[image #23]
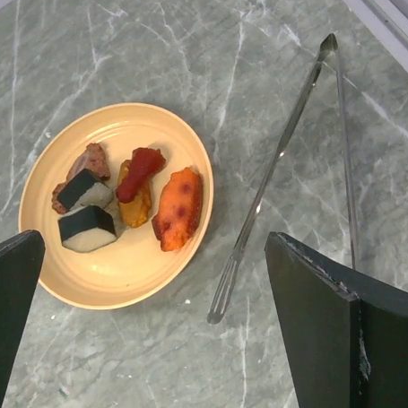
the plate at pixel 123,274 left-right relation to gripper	left
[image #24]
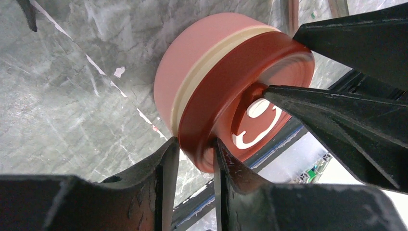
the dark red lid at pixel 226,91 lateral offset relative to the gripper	right: 2 cm
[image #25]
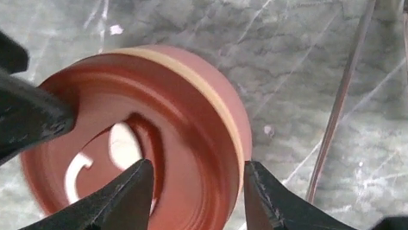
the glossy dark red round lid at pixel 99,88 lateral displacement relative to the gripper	left: 4 cm
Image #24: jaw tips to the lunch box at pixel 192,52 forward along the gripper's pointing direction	3 cm
